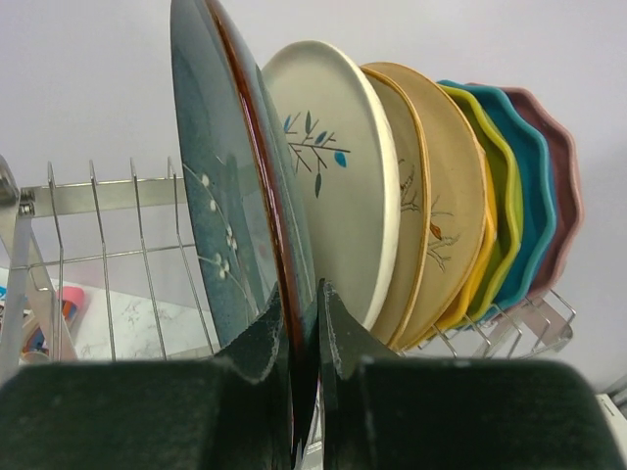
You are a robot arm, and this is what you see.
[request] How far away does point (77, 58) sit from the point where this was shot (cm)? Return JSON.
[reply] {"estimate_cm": 42.5}
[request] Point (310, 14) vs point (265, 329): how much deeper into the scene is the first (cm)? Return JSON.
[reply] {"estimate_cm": 28.7}
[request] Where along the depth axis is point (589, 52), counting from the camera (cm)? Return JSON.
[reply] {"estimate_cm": 38.2}
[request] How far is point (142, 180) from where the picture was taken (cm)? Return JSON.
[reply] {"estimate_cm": 29.7}
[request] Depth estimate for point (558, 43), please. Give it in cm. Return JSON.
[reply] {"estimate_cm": 37.9}
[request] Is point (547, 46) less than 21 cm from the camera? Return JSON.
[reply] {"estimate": false}
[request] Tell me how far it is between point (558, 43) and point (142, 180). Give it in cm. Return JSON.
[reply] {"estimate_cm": 41.6}
